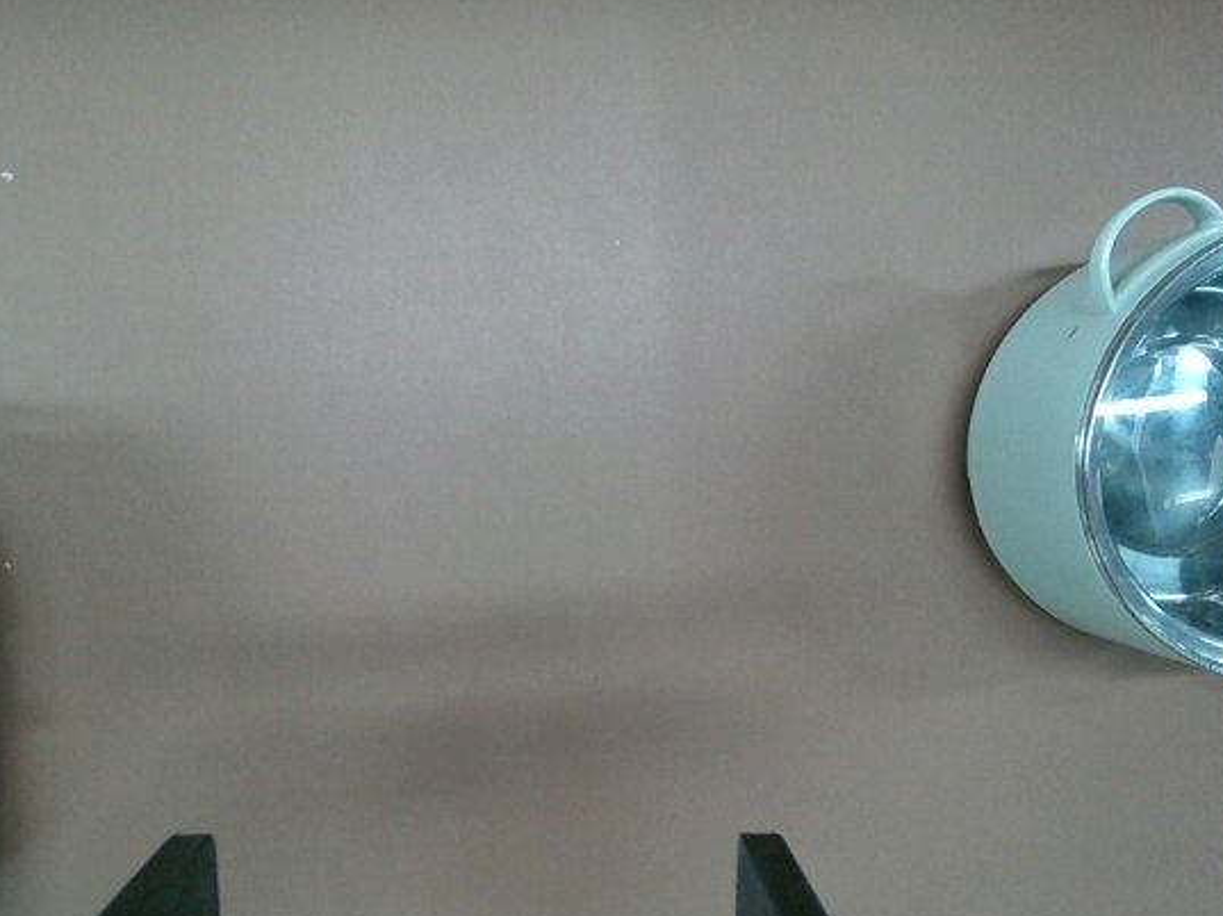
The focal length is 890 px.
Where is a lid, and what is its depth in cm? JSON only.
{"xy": [1169, 463], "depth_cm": 52.5}
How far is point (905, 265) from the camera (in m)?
0.55
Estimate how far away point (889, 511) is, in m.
0.57
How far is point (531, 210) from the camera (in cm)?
54.7
